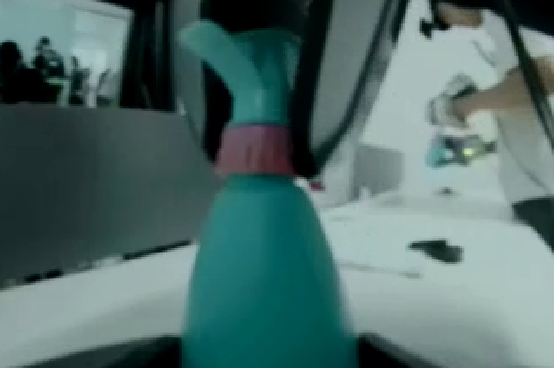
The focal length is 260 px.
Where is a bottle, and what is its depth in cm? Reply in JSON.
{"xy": [268, 346], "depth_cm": 6.4}
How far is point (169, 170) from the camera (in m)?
0.445
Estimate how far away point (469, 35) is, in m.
1.200
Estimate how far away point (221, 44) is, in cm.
6.3
